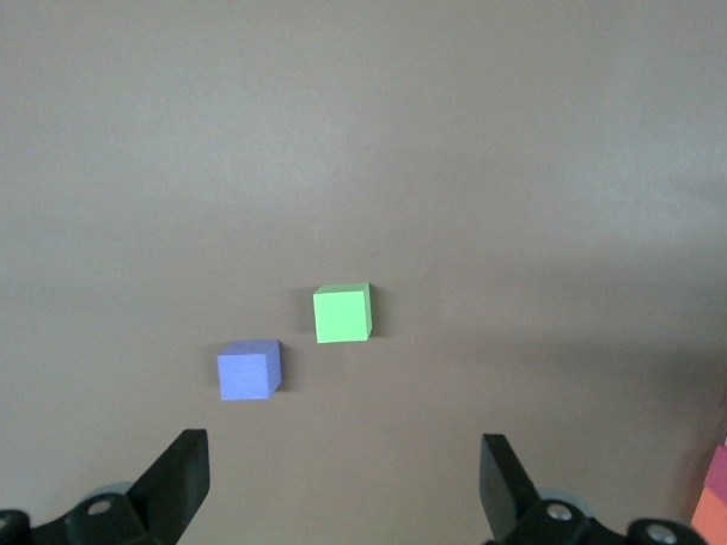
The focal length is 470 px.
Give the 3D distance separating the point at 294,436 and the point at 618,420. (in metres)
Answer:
It's about 0.436 m.
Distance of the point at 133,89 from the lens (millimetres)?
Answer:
Roughly 590 mm.
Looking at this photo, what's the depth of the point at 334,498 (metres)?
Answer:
About 0.650 m.
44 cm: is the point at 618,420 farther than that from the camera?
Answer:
Yes.
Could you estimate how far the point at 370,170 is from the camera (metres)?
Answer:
Roughly 0.578 m from the viewpoint.
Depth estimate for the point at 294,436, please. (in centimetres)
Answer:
The point at 294,436 sits about 64.2 cm away.
